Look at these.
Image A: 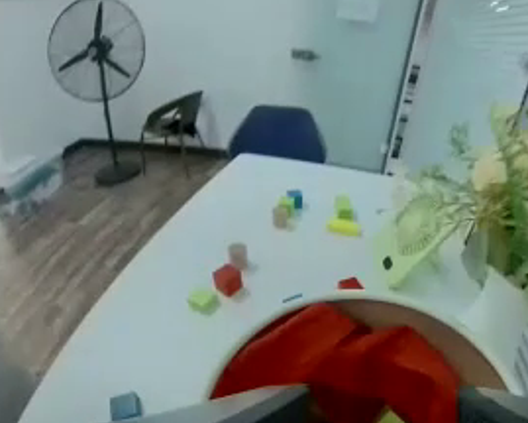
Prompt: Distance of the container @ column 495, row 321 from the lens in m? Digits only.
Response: 0.172

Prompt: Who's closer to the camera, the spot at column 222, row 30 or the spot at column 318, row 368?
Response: spot at column 318, row 368

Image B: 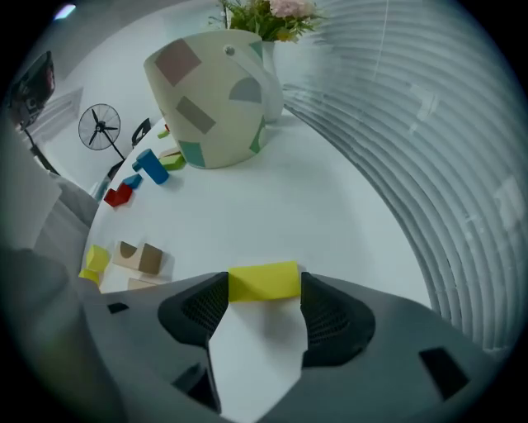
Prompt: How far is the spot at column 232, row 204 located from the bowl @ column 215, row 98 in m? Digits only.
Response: 0.136

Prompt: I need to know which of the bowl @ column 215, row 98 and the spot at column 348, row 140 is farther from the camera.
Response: spot at column 348, row 140

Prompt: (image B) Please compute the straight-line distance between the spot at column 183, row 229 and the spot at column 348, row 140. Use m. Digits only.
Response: 0.385

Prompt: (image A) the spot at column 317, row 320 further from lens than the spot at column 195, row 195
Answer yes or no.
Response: No.

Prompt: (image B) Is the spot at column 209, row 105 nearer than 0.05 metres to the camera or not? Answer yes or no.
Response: No.

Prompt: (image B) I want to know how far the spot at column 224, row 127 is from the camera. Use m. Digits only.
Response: 0.149

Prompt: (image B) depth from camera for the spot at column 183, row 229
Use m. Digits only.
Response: 0.144

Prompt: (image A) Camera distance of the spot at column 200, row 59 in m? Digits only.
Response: 2.573

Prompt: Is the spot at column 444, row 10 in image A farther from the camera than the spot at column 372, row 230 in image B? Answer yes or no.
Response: Yes.

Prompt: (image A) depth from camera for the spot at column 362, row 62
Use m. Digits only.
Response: 2.114

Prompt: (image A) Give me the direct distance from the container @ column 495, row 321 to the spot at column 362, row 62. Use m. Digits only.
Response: 2.372

